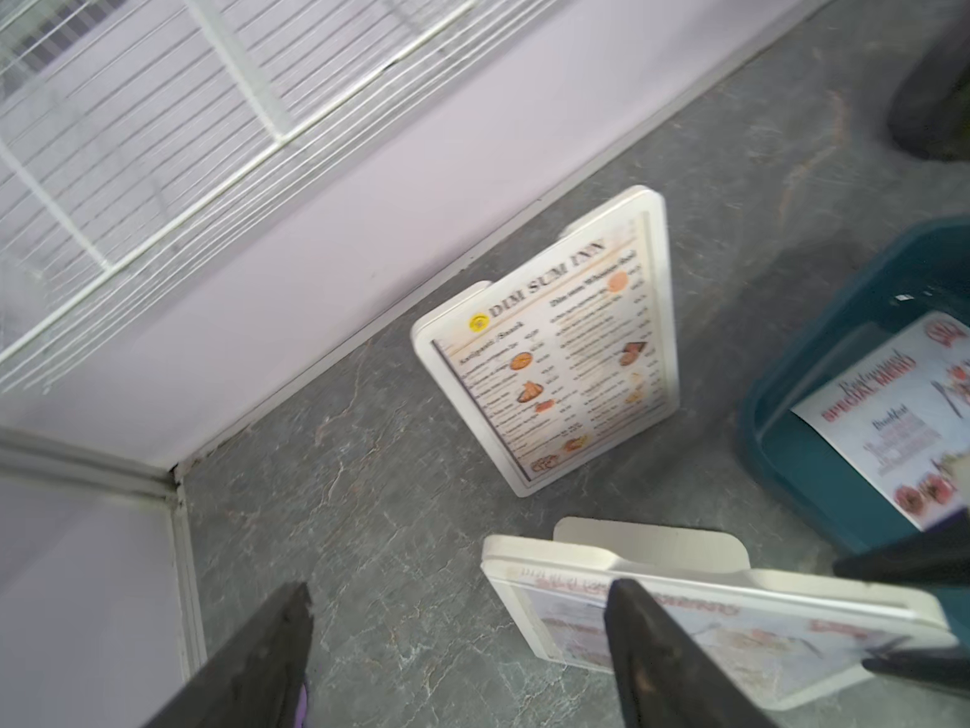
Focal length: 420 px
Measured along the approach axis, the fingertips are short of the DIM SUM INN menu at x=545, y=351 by 207 millimetres.
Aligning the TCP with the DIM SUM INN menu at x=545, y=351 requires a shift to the right.
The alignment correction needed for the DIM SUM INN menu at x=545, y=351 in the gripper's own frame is 68 millimetres to the right and 36 millimetres down.
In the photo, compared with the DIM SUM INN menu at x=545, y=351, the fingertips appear lower.
